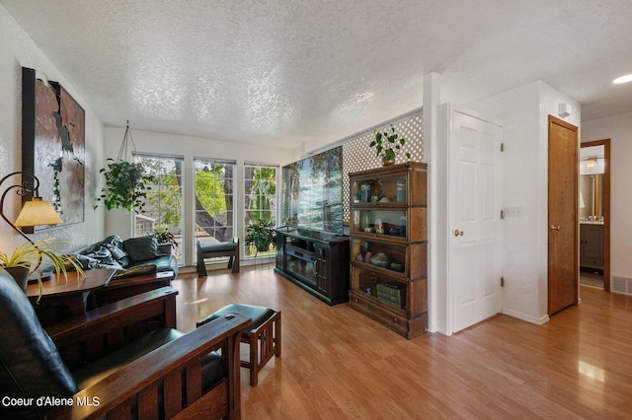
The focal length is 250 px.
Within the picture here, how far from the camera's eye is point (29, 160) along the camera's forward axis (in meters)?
1.83

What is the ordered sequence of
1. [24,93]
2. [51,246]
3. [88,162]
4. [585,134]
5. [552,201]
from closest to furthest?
[24,93]
[51,246]
[552,201]
[88,162]
[585,134]

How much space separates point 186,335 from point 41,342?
478 millimetres

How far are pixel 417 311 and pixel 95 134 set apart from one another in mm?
4814

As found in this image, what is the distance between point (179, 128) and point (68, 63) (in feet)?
6.52

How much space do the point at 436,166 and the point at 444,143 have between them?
0.73 feet

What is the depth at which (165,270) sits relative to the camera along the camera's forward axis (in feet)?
10.8

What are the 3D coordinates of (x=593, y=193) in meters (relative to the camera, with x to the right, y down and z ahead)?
(5.47, -0.32, 4.93)

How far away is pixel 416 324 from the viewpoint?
2.40 meters

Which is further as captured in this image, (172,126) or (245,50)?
(172,126)

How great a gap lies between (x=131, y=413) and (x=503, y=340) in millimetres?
2815

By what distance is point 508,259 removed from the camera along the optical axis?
2.86 metres

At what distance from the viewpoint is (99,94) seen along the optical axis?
2949 millimetres

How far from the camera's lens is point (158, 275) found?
2.03m

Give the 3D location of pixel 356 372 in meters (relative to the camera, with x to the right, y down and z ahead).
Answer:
(0.31, 1.23, 1.90)

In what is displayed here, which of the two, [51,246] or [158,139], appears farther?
[158,139]

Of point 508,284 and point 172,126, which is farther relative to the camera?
point 172,126

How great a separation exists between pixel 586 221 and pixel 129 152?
8.42 meters

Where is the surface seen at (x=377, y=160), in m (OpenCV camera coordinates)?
(0.79, -0.64, 3.20)

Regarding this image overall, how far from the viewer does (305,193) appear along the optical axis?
4324 mm

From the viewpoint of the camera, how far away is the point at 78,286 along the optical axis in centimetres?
146

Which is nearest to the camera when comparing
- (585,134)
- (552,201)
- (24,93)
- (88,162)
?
(24,93)

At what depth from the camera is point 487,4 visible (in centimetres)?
158
